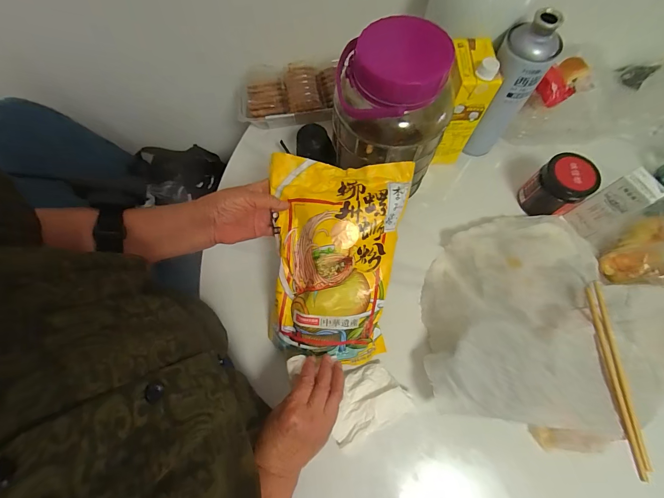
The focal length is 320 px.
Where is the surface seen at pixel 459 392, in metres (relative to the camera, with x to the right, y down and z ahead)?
(0.172, 0.194, 0.427)

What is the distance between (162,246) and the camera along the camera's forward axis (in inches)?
14.42

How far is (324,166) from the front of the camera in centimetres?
43.5

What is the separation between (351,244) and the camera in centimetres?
41.8

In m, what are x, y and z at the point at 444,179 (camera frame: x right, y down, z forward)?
(0.271, -0.166, 0.761)

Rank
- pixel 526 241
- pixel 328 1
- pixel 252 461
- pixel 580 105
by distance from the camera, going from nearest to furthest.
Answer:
pixel 252 461 → pixel 328 1 → pixel 526 241 → pixel 580 105

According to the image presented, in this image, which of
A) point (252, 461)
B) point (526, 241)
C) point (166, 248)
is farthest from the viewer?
point (526, 241)

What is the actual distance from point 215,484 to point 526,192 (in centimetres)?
61.8

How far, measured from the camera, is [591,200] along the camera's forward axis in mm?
527

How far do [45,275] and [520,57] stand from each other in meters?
0.59

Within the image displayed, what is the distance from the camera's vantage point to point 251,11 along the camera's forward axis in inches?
18.95

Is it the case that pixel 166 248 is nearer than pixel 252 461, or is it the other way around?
pixel 252 461

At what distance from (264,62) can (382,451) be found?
2.329 feet

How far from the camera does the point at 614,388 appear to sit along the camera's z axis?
16.53 inches

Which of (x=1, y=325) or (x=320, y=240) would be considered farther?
(x=320, y=240)

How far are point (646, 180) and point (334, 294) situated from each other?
482 mm

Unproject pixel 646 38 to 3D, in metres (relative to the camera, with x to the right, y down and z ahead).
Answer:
(0.633, -0.424, 0.638)

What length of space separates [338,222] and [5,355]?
0.32 m

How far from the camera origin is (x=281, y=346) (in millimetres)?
469

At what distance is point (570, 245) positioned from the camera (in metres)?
0.53

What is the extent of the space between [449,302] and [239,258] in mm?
392

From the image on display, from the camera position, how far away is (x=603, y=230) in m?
0.56

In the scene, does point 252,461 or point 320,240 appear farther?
point 320,240
